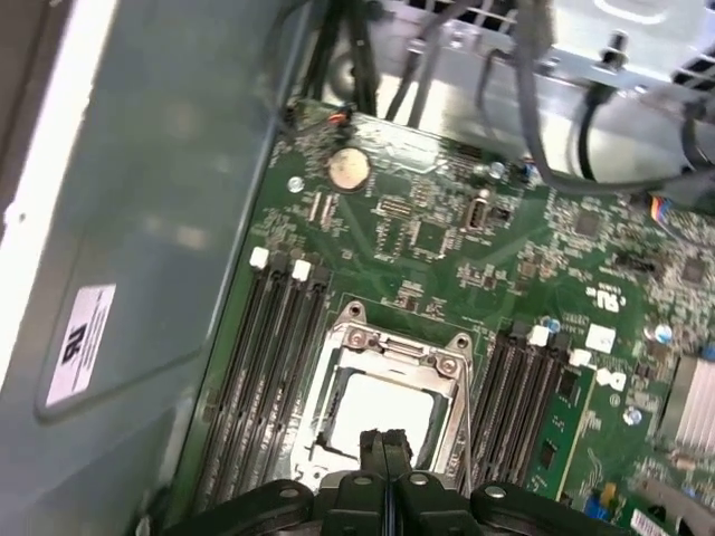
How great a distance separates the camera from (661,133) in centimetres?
23.4

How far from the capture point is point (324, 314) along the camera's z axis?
221mm

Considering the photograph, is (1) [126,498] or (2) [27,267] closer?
(2) [27,267]

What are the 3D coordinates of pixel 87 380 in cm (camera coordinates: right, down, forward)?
(-7.3, 2.9, 12.0)

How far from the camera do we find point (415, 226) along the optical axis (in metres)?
0.222

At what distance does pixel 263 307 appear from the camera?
22.1cm

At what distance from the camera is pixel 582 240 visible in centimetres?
22.1

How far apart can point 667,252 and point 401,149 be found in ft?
0.471

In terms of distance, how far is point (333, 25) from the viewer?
237 mm

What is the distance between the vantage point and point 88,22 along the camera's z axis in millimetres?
76

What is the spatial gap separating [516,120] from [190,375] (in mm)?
210

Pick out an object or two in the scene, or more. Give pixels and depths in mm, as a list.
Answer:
- motherboard socket [391,342]: 215 mm
- cpu [379,411]: 213 mm

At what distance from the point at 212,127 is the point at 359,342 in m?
0.116

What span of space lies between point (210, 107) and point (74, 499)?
0.131 m

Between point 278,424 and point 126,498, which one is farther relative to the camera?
point 278,424

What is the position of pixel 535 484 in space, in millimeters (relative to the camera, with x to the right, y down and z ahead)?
(85, 99, 206)

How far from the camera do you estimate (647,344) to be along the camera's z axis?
22.0cm

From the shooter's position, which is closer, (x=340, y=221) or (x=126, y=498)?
(x=126, y=498)
